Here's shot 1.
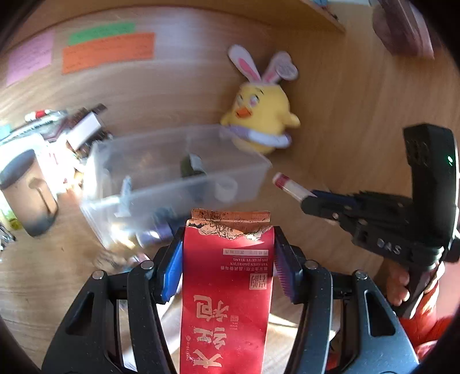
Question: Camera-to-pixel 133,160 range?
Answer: Approximately 12 inches

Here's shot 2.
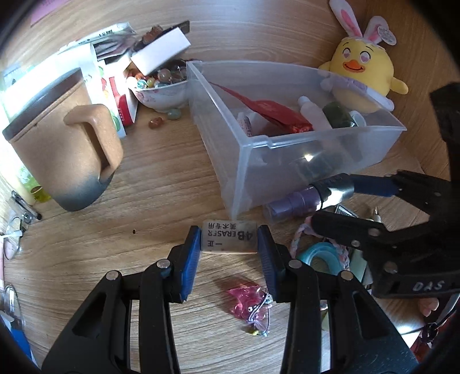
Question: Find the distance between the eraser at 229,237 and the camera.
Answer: Approximately 5 inches

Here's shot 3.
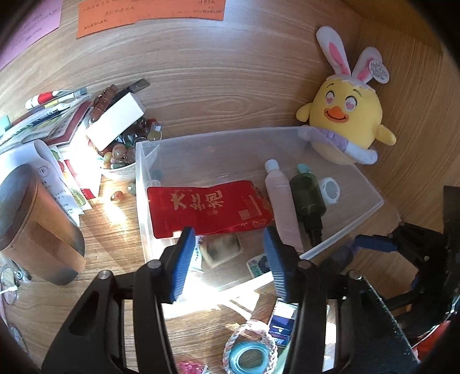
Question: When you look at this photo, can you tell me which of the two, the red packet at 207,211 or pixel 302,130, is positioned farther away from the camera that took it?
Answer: Pixel 302,130

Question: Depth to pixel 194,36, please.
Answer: Approximately 7 inches

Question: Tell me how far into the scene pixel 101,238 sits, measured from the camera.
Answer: Approximately 7 inches

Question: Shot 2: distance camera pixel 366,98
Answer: Approximately 7 inches

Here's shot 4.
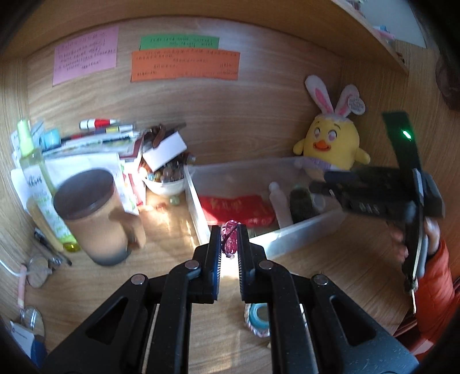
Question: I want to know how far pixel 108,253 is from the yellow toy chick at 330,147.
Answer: Approximately 18 inches

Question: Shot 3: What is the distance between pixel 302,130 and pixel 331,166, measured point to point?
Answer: Approximately 3 inches

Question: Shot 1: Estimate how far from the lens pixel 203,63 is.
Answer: Approximately 13 inches

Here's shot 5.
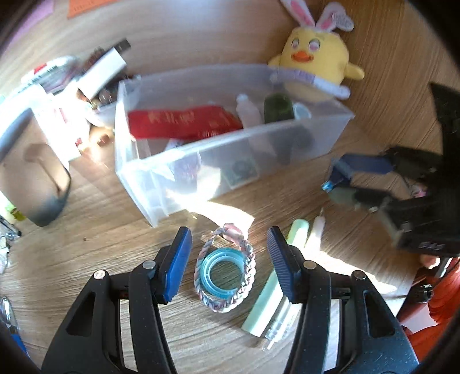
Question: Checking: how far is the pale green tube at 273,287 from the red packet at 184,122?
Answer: Approximately 7 inches

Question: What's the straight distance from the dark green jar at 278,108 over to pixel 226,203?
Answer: Approximately 5 inches

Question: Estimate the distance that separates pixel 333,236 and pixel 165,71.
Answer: Approximately 14 inches

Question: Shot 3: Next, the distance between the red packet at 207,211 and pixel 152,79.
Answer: Approximately 8 inches

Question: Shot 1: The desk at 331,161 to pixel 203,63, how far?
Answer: Approximately 15 inches

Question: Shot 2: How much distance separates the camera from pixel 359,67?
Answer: Approximately 8 inches

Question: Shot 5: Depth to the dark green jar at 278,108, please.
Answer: Approximately 8 inches

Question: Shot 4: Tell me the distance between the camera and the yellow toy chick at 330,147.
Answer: Approximately 14 inches

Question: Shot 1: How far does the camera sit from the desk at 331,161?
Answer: Approximately 14 inches

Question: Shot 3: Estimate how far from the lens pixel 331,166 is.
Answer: Approximately 9 inches

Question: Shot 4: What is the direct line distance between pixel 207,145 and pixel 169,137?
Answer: Approximately 5 inches

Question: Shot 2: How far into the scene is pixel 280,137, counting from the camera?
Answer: Approximately 3 inches

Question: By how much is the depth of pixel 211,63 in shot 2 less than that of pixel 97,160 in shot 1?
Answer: 3 inches

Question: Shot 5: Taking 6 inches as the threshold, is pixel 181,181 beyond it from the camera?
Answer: No

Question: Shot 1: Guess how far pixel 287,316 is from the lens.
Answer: Approximately 6 inches

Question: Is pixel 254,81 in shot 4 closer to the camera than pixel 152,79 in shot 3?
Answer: No

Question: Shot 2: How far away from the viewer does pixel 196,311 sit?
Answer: Approximately 4 inches

